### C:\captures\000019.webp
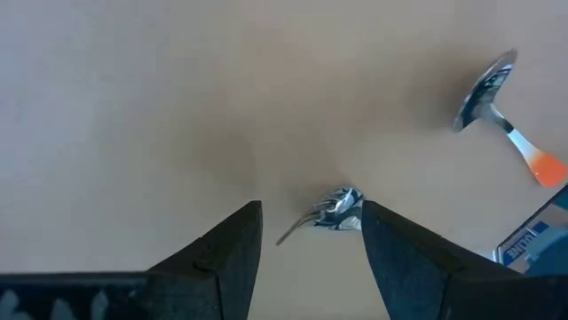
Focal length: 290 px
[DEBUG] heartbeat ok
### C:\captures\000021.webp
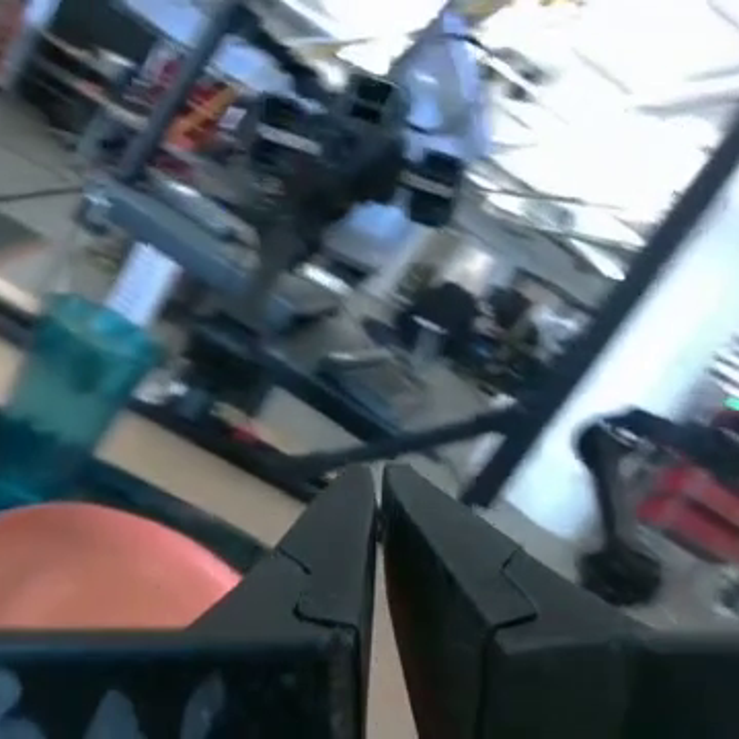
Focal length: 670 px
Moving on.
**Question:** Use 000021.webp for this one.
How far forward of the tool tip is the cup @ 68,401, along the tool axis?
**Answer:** The cup @ 68,401 is 13.5in ahead.

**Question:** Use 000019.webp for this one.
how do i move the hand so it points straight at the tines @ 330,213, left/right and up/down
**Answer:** The move is 0.5in right and 0.8in down.

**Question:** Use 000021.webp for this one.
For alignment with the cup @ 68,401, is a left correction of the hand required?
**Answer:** Yes.

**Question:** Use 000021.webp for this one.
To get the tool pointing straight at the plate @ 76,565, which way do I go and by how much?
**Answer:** I'd say 6.9in left and 8.6in down.

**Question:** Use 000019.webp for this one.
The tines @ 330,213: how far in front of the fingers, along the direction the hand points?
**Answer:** It's 1.4in.

